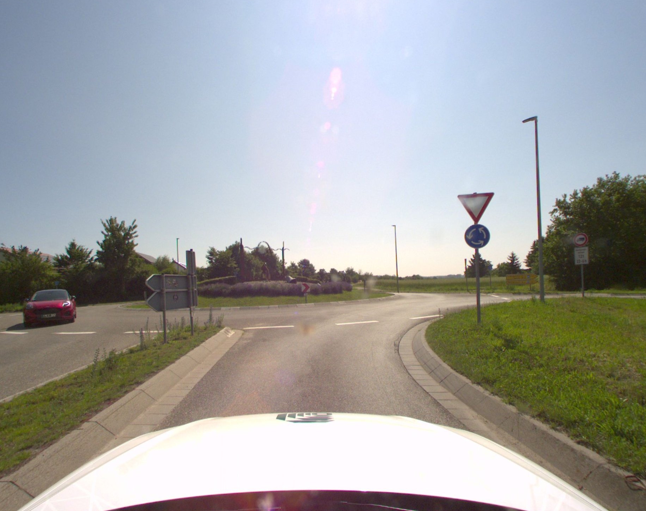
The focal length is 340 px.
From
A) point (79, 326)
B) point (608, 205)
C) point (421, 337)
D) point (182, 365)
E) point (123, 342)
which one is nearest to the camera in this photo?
point (182, 365)

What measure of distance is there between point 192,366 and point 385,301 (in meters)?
15.7

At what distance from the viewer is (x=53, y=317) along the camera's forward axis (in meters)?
13.9

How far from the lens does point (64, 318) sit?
566 inches

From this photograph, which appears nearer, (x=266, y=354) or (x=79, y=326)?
(x=266, y=354)

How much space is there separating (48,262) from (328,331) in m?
47.2

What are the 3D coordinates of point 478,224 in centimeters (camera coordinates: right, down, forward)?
(380, -71, 881)

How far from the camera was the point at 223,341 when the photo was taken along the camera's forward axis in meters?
8.32

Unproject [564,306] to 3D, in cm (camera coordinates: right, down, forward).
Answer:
(954, 206, 1418)

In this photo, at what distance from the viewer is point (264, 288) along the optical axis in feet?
72.3

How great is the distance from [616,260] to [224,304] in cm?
4468

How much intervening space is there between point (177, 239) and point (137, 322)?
3299 cm

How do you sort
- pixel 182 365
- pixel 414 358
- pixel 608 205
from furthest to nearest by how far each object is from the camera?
pixel 608 205 > pixel 414 358 > pixel 182 365

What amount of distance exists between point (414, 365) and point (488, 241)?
14.0ft

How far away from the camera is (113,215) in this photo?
143 feet

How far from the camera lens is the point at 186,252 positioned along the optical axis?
28.1 ft

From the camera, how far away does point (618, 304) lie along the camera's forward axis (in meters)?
18.7

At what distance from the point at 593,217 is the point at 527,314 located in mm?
39796

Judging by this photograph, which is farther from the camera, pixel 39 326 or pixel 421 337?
pixel 39 326

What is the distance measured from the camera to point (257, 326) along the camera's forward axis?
1104 cm

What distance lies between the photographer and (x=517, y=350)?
587cm

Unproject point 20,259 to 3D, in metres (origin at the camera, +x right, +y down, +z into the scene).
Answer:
(-37.24, 0.43, 39.43)

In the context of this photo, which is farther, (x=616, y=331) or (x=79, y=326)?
(x=79, y=326)
